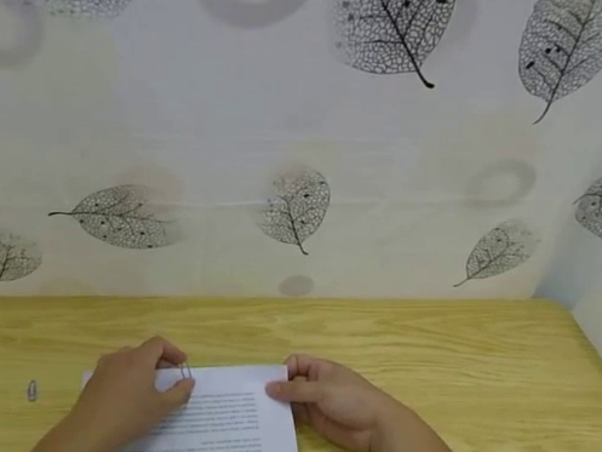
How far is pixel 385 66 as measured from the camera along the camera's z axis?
0.54 meters

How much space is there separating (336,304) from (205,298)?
16.9cm

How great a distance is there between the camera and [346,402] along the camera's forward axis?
0.55 metres

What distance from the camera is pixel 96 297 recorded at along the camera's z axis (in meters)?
0.68

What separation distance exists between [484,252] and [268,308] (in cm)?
26.7

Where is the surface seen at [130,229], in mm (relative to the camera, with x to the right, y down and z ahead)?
(-188, 3, 617)

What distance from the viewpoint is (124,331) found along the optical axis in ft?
2.12

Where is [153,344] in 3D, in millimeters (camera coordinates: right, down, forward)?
(-142, 127, 535)

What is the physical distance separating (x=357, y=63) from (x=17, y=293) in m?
0.49

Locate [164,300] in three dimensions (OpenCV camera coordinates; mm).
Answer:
(-170, 103, 701)

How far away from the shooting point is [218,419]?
552 millimetres

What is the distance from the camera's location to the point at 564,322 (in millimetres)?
778

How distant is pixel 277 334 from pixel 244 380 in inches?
4.27

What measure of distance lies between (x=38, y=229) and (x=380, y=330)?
0.42 m

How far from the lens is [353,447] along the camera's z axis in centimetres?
55.7

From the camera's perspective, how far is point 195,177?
57.8 centimetres

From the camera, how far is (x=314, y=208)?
64.4cm
